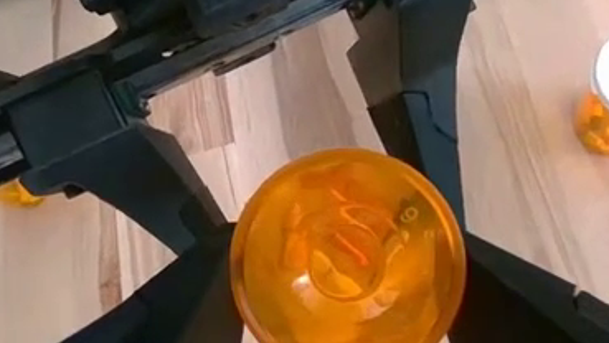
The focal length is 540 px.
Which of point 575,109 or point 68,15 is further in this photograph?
point 68,15

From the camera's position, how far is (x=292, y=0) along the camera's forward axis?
0.138m

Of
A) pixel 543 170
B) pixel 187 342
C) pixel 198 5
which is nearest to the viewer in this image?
pixel 187 342

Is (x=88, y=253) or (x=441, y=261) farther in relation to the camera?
(x=88, y=253)

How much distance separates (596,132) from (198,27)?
0.791 feet

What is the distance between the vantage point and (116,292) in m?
0.335

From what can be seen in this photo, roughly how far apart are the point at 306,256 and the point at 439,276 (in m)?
0.022

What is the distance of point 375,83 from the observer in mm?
153

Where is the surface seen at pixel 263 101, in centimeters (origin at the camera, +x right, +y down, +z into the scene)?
(-2.7, -4.5, 34.3)

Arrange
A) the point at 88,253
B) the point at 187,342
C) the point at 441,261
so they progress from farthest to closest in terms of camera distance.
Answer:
the point at 88,253, the point at 441,261, the point at 187,342

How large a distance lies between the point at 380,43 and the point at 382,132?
3.2 centimetres

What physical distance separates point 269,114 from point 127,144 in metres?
0.221

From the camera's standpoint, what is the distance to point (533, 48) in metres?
0.309

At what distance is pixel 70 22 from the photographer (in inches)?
15.73

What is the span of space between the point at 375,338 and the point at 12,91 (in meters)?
0.093

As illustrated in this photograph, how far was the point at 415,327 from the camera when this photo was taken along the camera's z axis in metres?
0.087

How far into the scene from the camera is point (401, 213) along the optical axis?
0.296 ft

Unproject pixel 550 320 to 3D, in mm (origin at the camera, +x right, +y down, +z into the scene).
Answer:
(31, 19, 68)

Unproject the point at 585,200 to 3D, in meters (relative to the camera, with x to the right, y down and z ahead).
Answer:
(0.147, 0.015, 0.283)

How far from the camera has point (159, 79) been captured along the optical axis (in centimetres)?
13.4

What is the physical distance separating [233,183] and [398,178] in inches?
9.88

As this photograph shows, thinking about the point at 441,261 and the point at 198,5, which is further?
the point at 198,5

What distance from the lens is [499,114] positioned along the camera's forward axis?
305 millimetres
